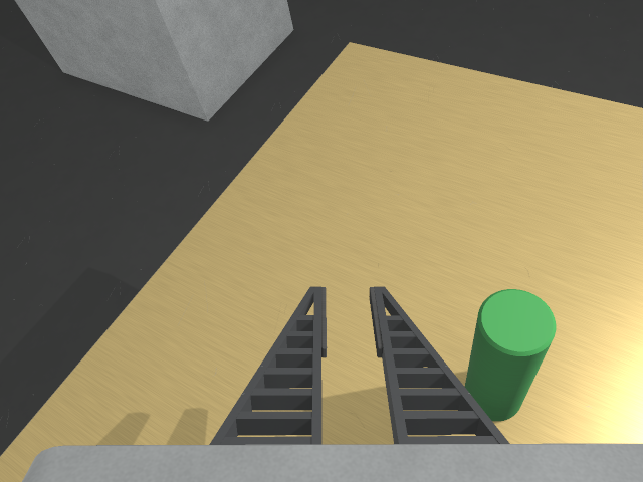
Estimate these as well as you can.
Operator: Determine the axial distance between the fingertips and the spot at (228, 274). Measure in metres. Just the number.
Robot: 0.095
Operator: distance left right from fingers to the spot at (601, 313)? Measure in metres.
Robot: right 0.122
Operator: How much up-down offset separates the cylinder from the TCP's approach line in the tool frame? Measure in metres.
Robot: down 0.010
Operator: how far do the fingers have to go forward to get to the spot at (601, 313)
Measure in metres. Just the number.
Robot: 0.047
Operator: Give the horizontal offset in the image from the fingertips to the cylinder. Measure in metres.
Robot: right 0.051
